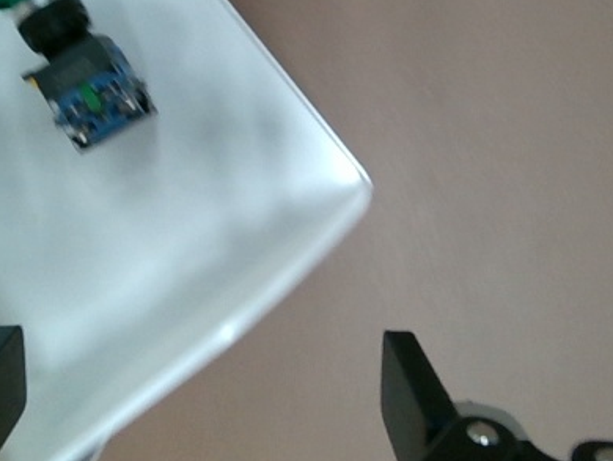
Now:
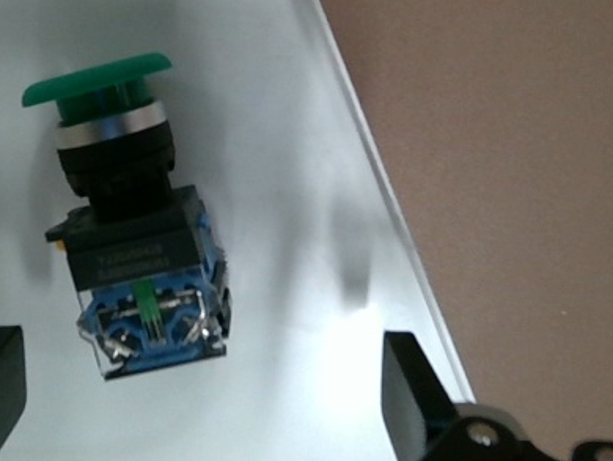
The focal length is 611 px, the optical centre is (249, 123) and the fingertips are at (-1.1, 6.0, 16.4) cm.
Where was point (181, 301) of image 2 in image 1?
[110, 91]
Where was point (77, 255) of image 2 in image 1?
[42, 80]
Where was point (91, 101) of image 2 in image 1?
out of view
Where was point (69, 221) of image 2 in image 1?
[34, 67]
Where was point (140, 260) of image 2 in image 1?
[78, 71]
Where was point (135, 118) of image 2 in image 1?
out of view
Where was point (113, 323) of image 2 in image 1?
[75, 118]
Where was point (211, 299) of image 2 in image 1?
[128, 86]
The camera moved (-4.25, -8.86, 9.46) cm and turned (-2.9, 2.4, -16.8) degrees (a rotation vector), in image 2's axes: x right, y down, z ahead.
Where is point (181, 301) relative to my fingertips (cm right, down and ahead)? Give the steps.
Match in image 1: (110, 91)
Lens distortion: small
Without the rotation = (110, 91) rotated by (2.9, -2.4, 16.8) degrees = (102, 17)
Disparity in y = 17 - 301 = -284 px
Pixels from centre = 17 - 123 = -106 px
Depth = (focal length · move down - pixels from centre · move ahead) / disparity = (611 · (-8.86) - (-106) · 9.46) / (-284) = (-5413.46 - (-1002.76)) / (-284) = -4410.7 / (-284) = 15.5 cm
Right of the camera = (x - centre x) · depth / focal length = (181 - 249) · 15.5 / 611 = -1.7 cm
Down from the camera = (y - centre y) · depth / focal length = (301 - 123) · 15.5 / 611 = 4.5 cm
Offset = (right, down, depth) - fingertips = (-1.7, 4.5, 15.5) - (-1.1, 6.0, 16.4) = (-0.6, -1.5, -0.9) cm
Would the fingertips close on that exact spot? maybe
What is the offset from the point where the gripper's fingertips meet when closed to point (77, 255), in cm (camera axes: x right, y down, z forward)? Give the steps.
Match in image 1: (42, 80)
Lens distortion: small
Without the rotation = (42, 80) rotated by (2.9, -2.4, 16.8) degrees = (38, -15)
Disparity in y = -15 - 255 = -270 px
Pixels from centre = -15 - 123 = -138 px
Depth = (focal length · move down - pixels from centre · move ahead) / disparity = (611 · (-8.86) - (-138) · 9.46) / (-270) = (-5413.46 - (-1305.48)) / (-270) = -4107.98 / (-270) = 15.2 cm
Right of the camera = (x - centre x) · depth / focal length = (77 - 249) · 15.2 / 611 = -4.3 cm
Down from the camera = (y - centre y) · depth / focal length = (255 - 123) · 15.2 / 611 = 3.3 cm
Offset = (right, down, depth) - fingertips = (-4.3, 3.3, 15.2) - (-1.1, 6.0, 16.4) = (-3.2, -2.7, -1.2) cm
Would the fingertips close on that exact spot? no
